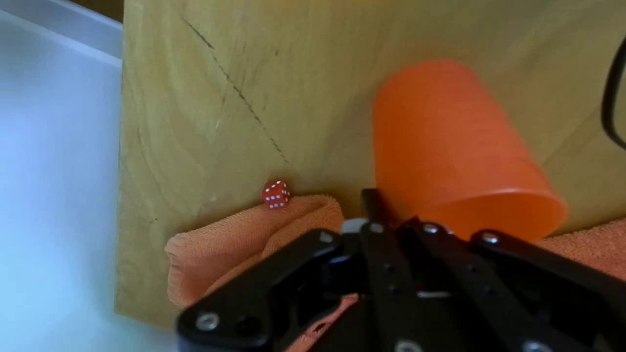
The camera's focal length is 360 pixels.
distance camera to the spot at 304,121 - 231 millimetres
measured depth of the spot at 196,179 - 272 millimetres
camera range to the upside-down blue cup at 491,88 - Can't see any upside-down blue cup
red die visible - Y
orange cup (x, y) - 450,142
